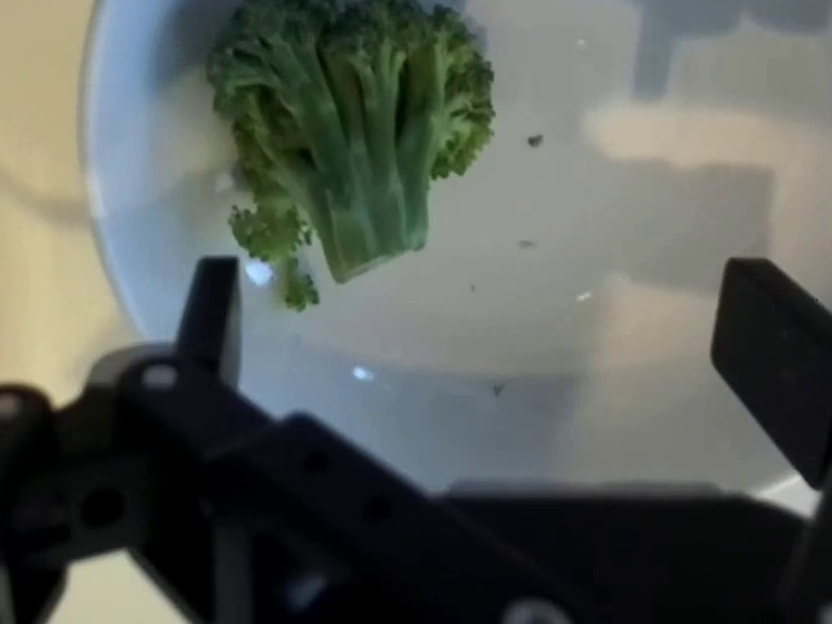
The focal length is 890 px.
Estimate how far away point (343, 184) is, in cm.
18.9
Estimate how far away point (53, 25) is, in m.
0.21
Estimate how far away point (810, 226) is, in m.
0.21
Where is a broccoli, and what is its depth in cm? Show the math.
Position in the image: (348, 79)
Edges: (238, 153), (493, 116)
Apparent span = √((493 − 238)² + (153 − 116)²) = 258 px
Physical span ≈ 5.8 cm
Distance from the camera = focal length × physical span ÷ apparent span = 890 × 5.8 ÷ 258 = 20.0 cm
